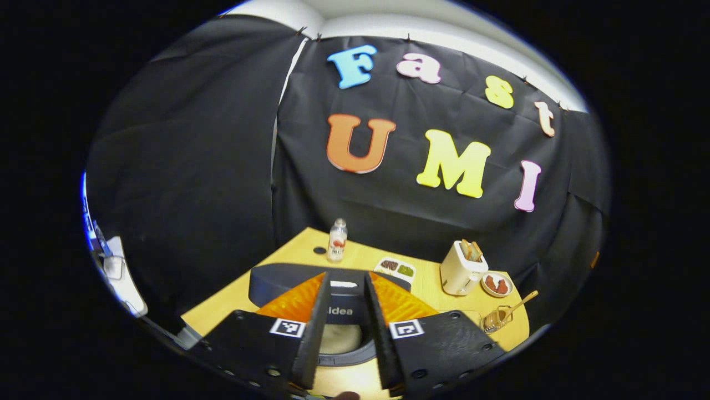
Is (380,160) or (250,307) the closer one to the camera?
(250,307)

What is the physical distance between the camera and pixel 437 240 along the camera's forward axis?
0.782 meters

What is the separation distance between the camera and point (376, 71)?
66.4 cm

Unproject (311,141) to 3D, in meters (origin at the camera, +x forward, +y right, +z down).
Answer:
(0.826, -0.216, -0.340)

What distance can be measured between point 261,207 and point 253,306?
0.653 meters

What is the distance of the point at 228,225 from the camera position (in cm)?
69.4

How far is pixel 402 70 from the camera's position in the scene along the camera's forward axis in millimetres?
629

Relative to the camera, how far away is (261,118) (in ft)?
2.289

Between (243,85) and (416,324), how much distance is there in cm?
96.5

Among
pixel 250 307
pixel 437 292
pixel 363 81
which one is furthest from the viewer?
pixel 363 81

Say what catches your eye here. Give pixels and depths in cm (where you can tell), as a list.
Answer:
- small plate [495,284]
- dark rice cooker [277,280]
- wire chopstick holder [496,319]
- wooden spoon [530,297]
- wooden table [427,283]: 54.7 cm
- two-part sauce dish [397,268]: 61.4 cm

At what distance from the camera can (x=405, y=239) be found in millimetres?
816

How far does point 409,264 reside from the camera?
646 millimetres

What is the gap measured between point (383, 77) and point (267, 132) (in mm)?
667

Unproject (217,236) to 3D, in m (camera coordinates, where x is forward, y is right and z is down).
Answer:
(0.643, -0.652, 0.191)

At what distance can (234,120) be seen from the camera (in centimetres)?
57.1

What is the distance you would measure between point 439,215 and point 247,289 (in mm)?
833

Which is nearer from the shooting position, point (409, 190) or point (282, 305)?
point (282, 305)
